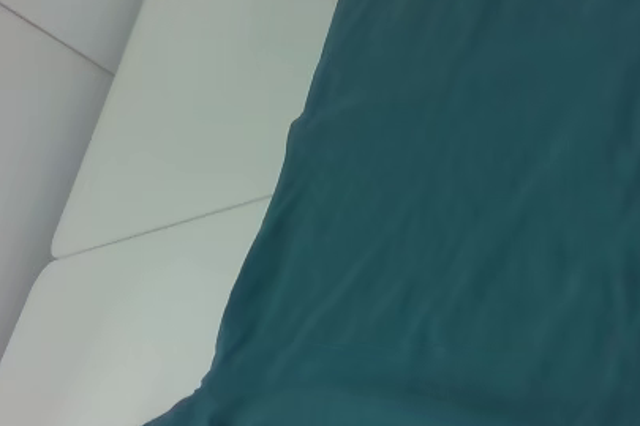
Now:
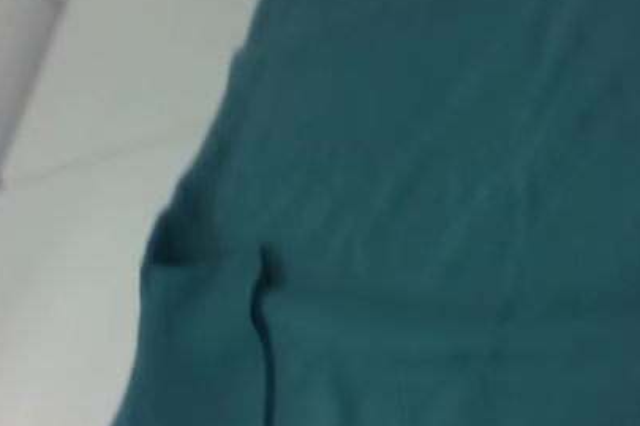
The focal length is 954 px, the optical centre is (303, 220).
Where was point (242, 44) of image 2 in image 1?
[301, 116]
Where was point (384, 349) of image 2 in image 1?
out of view
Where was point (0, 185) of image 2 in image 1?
[51, 258]
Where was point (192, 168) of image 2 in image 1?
[249, 244]
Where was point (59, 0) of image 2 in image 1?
[111, 73]
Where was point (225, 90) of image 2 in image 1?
[283, 163]
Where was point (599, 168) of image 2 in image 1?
out of view
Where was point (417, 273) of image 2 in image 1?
[501, 363]
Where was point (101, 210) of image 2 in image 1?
[155, 287]
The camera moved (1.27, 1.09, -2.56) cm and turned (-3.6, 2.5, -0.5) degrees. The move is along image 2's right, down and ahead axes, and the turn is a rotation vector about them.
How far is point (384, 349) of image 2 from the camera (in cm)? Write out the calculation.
Match in image 1: out of view, so can't triangulate
Depth ≈ 42.3 cm
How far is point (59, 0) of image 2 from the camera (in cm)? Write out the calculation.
Match in image 1: (111, 73)
Lens distortion: small
Corrected for the turn = (111, 73) rotated by (3.6, -2.5, 0.5) degrees = (66, 7)
Disparity in x = 66 - 59 = 7 px, too small to triangulate
Depth ≈ 97.3 cm
